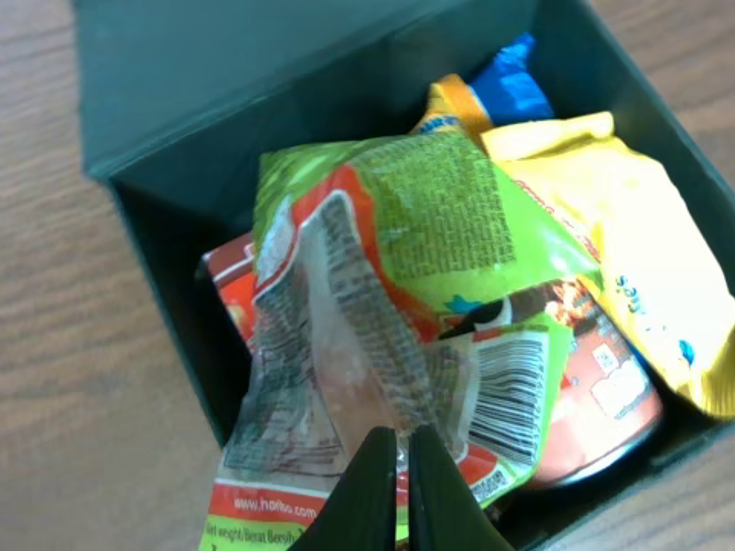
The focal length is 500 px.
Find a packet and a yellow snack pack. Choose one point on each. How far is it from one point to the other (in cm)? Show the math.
Packet: at (389, 247), depth ≈ 14.7 cm
Yellow snack pack: at (597, 184), depth ≈ 17.5 cm
Difference in the image plane ≈ 7.7 cm
Depth difference = 17.5 - 14.7 = 2.8 cm
Distance = √(difference in the image plane² + depth difference²) = √(7.7² + 2.8²) = 8.2 cm
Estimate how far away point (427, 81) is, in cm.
22.6
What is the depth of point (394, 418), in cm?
12.7
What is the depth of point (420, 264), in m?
0.145
